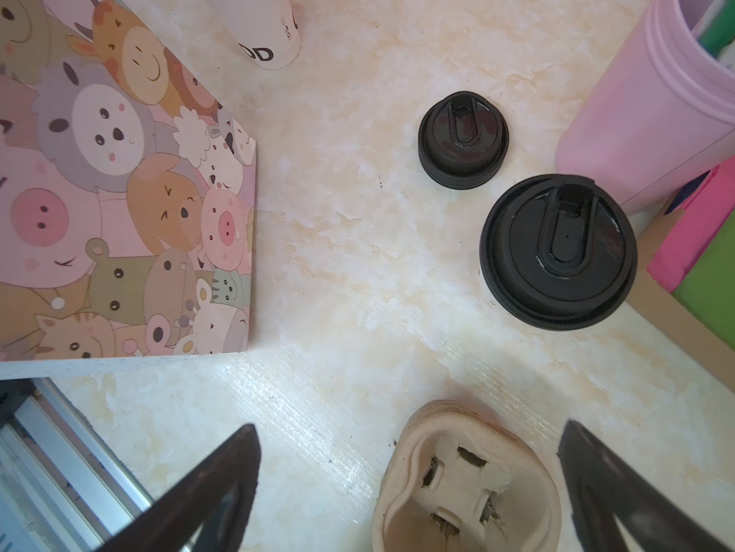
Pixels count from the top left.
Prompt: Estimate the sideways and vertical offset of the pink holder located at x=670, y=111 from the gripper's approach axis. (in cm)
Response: Right: 16.0 cm / up: 8.2 cm.

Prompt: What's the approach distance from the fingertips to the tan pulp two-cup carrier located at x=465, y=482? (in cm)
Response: 7.6 cm.

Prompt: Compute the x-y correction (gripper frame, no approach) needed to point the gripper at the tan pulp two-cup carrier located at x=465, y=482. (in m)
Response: Right: 0.042 m / down: 0.149 m.

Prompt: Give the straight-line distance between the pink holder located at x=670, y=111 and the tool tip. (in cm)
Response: 23.3 cm.

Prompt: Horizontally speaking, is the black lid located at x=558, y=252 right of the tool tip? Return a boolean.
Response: True

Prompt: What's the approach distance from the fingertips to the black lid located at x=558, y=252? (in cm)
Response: 9.6 cm.

